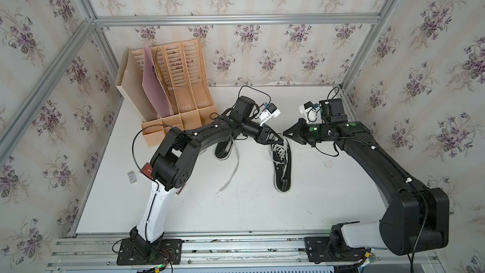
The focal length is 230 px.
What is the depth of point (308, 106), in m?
0.790
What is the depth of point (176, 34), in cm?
104.1
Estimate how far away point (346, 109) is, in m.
1.170
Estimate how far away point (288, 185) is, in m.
0.852
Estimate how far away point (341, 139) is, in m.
0.600
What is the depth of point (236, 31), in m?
1.044
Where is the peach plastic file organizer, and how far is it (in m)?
(180, 65), 1.115 m
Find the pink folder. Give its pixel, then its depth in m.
(157, 94), 1.009 m
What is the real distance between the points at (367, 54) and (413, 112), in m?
0.356
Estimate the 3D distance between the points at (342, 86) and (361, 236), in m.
0.869
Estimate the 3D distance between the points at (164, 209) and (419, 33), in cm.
102.5
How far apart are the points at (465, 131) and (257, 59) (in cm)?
79.4
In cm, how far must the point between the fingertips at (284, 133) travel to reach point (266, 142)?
7.6
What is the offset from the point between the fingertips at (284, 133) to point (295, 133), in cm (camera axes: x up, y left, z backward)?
1.1, -1.2, 9.6
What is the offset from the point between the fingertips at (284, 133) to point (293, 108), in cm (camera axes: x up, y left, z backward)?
9.3, -3.0, 1.4
